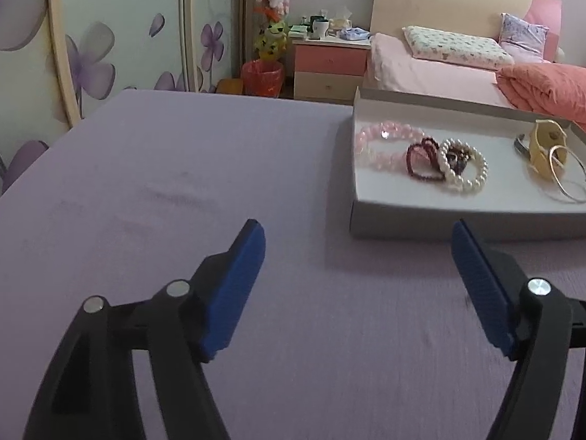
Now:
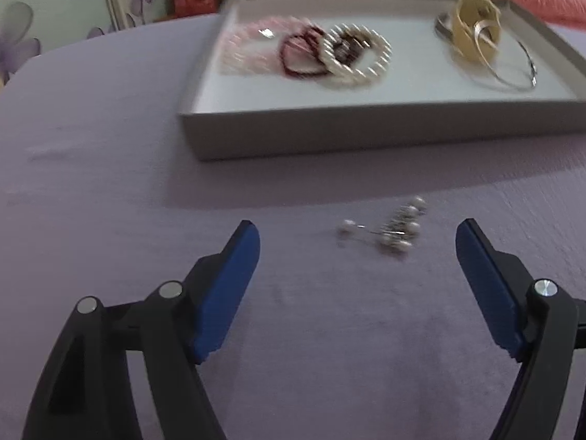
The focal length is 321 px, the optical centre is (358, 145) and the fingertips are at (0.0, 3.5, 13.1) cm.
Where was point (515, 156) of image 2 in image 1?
[575, 253]
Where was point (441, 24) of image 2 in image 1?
[520, 142]
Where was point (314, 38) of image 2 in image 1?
[432, 149]
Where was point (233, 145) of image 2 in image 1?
[387, 228]
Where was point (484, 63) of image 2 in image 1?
[555, 181]
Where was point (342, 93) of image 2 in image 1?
[456, 198]
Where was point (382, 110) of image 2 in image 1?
[489, 215]
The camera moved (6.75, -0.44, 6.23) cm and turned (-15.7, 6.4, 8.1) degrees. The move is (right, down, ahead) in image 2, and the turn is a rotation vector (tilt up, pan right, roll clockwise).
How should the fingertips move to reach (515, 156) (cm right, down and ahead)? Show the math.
Match in image 1: (575, 253)
Lens distortion: too large to triangulate
Depth ≈ 19.3 cm
Right of the camera ≈ 10.3 cm
Down from the camera ≈ 0.8 cm
From the fingertips = (right, down, depth) - fingertips = (10.3, 0.8, 19.3) - (0.0, 3.5, 13.1) = (10.3, -2.7, 6.2) cm
Between the fingers? no
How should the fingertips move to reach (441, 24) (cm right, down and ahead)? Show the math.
Match in image 1: (520, 142)
Lens distortion: too large to triangulate
Depth ≈ 30.3 cm
Right of the camera ≈ 8.5 cm
Down from the camera ≈ -12.3 cm
From the fingertips = (right, down, depth) - fingertips = (8.5, -12.3, 30.3) - (0.0, 3.5, 13.1) = (8.5, -15.8, 17.2) cm
Between the fingers? no
